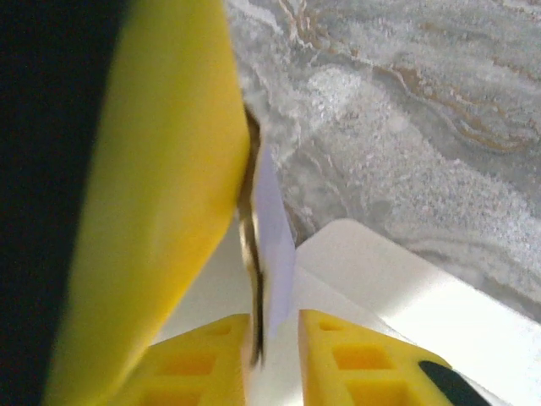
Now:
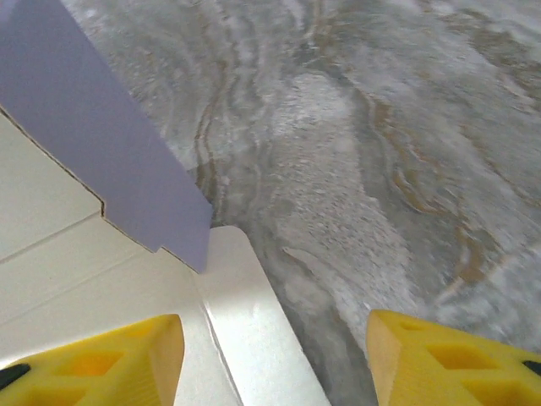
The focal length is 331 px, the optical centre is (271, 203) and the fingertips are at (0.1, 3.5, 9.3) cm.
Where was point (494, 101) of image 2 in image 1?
[505, 21]
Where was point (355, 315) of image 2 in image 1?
[510, 272]
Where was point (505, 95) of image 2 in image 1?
[510, 12]
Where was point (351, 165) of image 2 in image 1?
[416, 139]
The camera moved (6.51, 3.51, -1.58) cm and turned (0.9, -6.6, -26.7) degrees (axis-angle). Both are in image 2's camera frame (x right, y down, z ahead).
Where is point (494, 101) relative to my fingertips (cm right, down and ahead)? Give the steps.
Same point in image 1: (505, 21)
Lens distortion: small
Corrected for the turn = (505, 21) rotated by (-0.9, 6.6, 26.7) degrees = (629, 154)
Parallax in x = 629 - 494 = 135 px
Pixels from centre = 629 - 271 = 358 px
Depth = (focal length * move right - pixels from centre * move ahead) / parallax = (331 * 6.51 - 358 * (-1.58)) / 135 = (2154.81 - (-565.64)) / 135 = 2720.45 / 135 = 20.2 cm
Right of the camera ≈ 13.8 cm
Down from the camera ≈ -6.3 cm
From the fingertips = (right, down, depth) - fingertips = (13.8, -6.3, 20.2) - (0.1, 3.5, 9.3) = (13.7, -9.8, 10.9) cm
Is that point where the fingertips would close? no
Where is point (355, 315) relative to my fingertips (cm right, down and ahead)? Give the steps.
Same point in image 1: (510, 272)
Lens distortion: small
Corrected for the turn = (510, 272) rotated by (-0.9, 6.6, 26.7) degrees = (508, 403)
Parallax in x = 508 - 355 = 153 px
Pixels from centre = 508 - 271 = 237 px
Depth = (focal length * move right - pixels from centre * move ahead) / parallax = (331 * 6.51 - 237 * (-1.58)) / 153 = (2154.81 - (-374.46)) / 153 = 2529.27 / 153 = 16.5 cm
Right of the camera = (x - centre x) * depth / focal length = (355 - 271) * 16.5 / 331 = 4.2 cm
Down from the camera = (y - centre y) * depth / focal length = (315 - 203) * 16.5 / 331 = 5.6 cm
From the fingertips = (right, down, depth) - fingertips = (4.2, 5.6, 16.5) - (0.1, 3.5, 9.3) = (4.1, 2.1, 7.2) cm
Is that point where the fingertips would close? no
